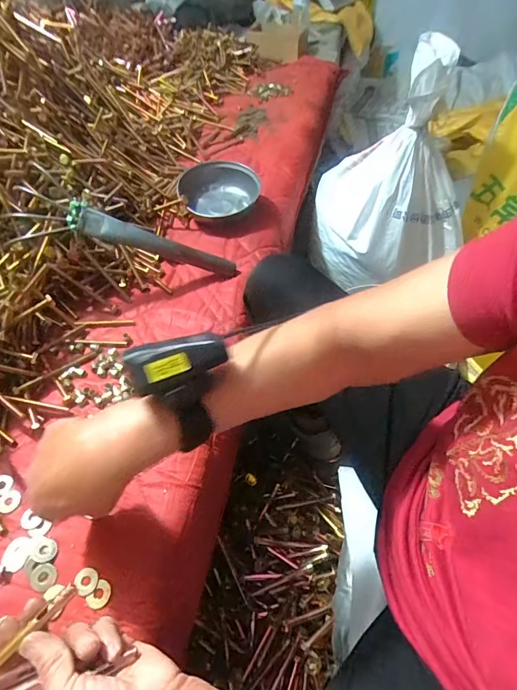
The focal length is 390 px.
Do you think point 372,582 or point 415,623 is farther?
point 372,582

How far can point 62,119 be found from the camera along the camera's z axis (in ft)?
2.08

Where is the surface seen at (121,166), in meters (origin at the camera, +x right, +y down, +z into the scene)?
(-0.236, -0.306, 0.680)

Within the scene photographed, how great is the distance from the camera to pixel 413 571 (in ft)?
1.09

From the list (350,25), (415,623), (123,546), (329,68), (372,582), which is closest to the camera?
(415,623)

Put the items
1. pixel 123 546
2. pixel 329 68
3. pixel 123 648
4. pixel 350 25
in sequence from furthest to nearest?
pixel 350 25 → pixel 329 68 → pixel 123 546 → pixel 123 648

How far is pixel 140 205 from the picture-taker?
69.0 centimetres

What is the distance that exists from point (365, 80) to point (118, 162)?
225.2 cm

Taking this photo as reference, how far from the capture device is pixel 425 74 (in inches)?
26.08

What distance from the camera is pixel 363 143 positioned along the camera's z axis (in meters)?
1.95

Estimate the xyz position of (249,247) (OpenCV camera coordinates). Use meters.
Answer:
(-0.016, -0.159, 0.651)

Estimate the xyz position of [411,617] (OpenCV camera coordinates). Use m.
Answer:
(0.127, 0.227, 0.325)

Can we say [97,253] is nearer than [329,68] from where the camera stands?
Yes

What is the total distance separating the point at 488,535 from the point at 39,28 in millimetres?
938

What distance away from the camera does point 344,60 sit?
5.963 ft

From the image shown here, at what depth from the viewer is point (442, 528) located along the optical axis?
325 mm

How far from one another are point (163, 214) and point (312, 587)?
0.64m

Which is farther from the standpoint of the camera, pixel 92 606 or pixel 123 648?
pixel 92 606

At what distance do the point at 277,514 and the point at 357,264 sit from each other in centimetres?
50.1

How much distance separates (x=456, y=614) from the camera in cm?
28.5

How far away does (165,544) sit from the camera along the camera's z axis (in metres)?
0.36

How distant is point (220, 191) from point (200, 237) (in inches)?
4.69

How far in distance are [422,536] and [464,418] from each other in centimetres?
10.7
